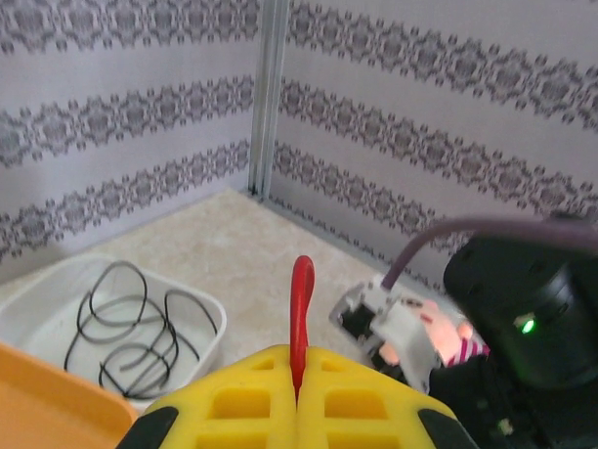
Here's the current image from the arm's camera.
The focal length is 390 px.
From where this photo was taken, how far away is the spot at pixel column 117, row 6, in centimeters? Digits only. 50.3
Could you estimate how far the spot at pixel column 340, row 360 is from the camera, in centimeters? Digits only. 8.2
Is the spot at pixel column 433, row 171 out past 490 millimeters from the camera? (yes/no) Yes
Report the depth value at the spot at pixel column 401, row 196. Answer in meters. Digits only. 0.697
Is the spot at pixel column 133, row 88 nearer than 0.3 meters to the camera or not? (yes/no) No
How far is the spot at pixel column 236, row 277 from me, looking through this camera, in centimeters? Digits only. 61.7
